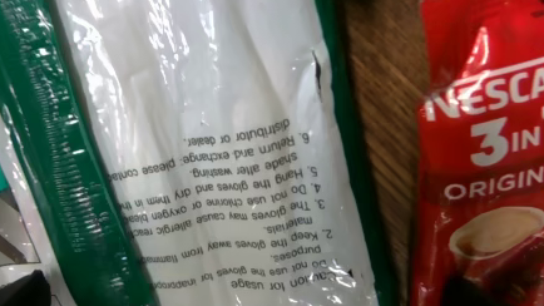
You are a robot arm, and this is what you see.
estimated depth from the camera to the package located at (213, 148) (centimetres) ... 8
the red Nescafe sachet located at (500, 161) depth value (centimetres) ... 8
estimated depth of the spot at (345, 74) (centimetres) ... 8
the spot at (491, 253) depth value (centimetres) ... 9
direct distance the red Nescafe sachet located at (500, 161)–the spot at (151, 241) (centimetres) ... 7
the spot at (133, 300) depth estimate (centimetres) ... 9
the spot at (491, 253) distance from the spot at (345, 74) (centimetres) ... 5
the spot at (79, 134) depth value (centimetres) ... 8
